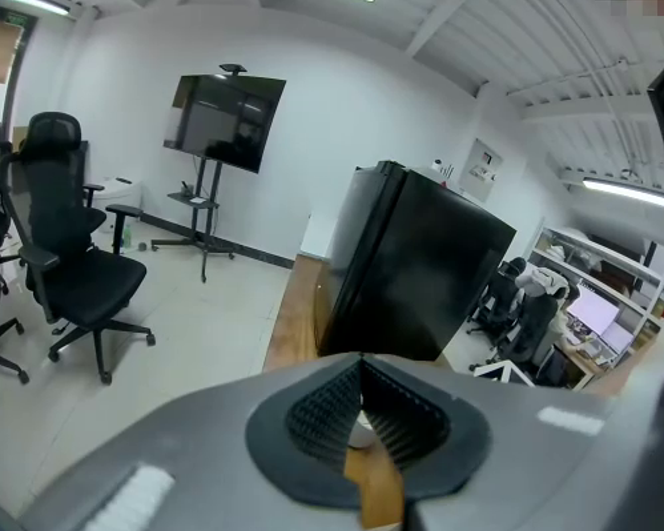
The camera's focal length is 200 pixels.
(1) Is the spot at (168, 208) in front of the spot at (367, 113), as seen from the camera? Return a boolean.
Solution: false
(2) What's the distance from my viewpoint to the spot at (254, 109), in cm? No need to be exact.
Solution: 120 centimetres
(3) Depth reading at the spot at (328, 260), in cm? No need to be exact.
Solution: 67 centimetres
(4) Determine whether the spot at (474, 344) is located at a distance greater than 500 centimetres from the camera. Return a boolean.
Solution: false
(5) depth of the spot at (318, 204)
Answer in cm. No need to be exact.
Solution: 205 centimetres
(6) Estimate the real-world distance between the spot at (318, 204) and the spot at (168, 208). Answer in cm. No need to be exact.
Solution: 178 centimetres
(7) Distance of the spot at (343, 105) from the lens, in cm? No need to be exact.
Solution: 165 centimetres
